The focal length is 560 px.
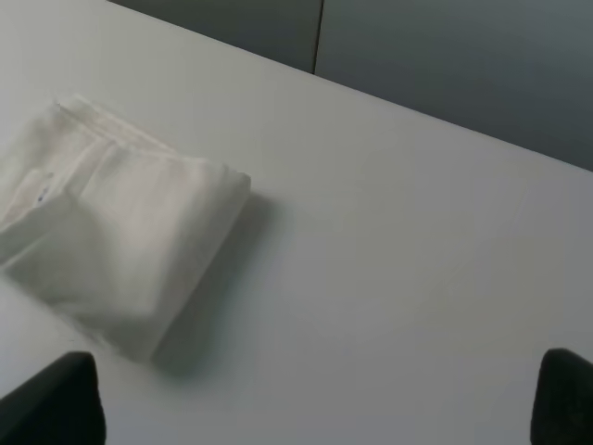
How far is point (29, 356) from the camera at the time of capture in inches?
17.05

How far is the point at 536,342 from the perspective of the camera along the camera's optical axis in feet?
1.546

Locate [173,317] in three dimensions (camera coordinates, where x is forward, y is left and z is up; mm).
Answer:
(438, 97, -72)

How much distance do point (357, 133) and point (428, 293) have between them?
17.2cm

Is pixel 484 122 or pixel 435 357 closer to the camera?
pixel 435 357

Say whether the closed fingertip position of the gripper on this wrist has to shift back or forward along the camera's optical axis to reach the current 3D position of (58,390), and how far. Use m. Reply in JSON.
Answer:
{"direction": "back", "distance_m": 0.026}

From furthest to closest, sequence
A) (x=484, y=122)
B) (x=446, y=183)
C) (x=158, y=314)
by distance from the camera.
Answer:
1. (x=484, y=122)
2. (x=446, y=183)
3. (x=158, y=314)

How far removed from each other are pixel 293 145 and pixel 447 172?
0.149 m

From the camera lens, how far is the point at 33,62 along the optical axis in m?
0.559

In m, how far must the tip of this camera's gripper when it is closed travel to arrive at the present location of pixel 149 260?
0.327

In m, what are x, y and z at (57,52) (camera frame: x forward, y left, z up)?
(0.566, 0.239, 0.171)

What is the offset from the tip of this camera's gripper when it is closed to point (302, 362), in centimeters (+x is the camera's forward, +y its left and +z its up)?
(32.6, -0.1, -7.9)

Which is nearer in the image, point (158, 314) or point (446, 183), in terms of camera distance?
point (158, 314)

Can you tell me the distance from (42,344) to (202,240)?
0.144m

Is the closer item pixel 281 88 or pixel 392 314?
pixel 392 314

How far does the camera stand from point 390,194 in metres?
0.522

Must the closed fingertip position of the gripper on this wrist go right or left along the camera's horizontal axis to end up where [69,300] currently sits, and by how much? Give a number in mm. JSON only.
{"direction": "left", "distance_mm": 159}

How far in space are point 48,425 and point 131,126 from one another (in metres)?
0.473

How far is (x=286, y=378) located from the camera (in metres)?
0.440

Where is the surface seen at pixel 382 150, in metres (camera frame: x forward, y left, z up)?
(0.544, -0.080, 0.071)

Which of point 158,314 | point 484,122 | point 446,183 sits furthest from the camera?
point 484,122

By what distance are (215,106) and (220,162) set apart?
0.066 m

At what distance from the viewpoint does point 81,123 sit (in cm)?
52.2

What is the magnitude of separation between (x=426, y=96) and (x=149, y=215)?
1.249ft

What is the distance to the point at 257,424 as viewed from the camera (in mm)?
424

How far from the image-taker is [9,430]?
0.082 m

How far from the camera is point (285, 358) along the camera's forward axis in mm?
447
